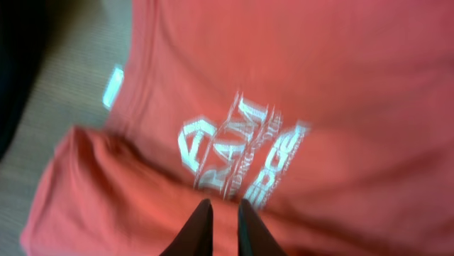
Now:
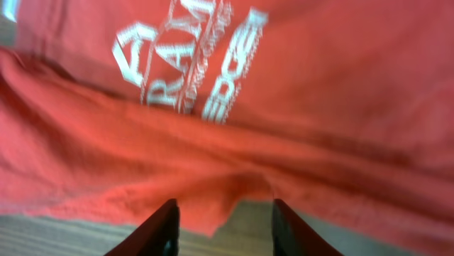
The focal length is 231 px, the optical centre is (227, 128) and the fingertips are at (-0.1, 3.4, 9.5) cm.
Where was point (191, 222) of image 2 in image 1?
out of view
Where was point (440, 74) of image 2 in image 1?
out of view
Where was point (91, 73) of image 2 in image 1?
[157, 155]
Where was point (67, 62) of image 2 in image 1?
[140, 144]
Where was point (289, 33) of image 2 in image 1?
[328, 141]
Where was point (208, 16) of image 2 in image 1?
[260, 122]
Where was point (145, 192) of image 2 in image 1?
out of view
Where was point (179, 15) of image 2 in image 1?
[236, 120]
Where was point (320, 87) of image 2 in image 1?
[353, 187]
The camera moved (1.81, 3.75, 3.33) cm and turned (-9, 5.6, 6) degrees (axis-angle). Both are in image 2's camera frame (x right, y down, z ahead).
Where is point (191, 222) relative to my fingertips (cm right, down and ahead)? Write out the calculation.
Same point in image 1: out of view, so can't triangulate
Depth ≈ 18.3 cm
Right of the camera = (x - centre x) × depth / focal length = (191 - 227) × 18.3 / 231 = -2.9 cm
Down from the camera = (y - centre y) × depth / focal length = (222 - 128) × 18.3 / 231 = 7.4 cm
Offset = (right, down, depth) - fingertips = (-2.9, 7.4, 18.3) - (-0.1, 3.4, 9.5) = (-2.8, 4.0, 8.8) cm
If I closed now, would that point be between the fingertips? no
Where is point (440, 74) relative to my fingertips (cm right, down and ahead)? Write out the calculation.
Same point in image 1: out of view, so can't triangulate
Depth ≈ 16.0 cm
Right of the camera ≈ 15.0 cm
Down from the camera ≈ -3.8 cm
Offset = (right, down, depth) - fingertips = (15.0, -3.8, 16.0) - (-0.1, 3.4, 9.5) = (15.1, -7.2, 6.5) cm
If I closed now, would that point be between the fingertips? no
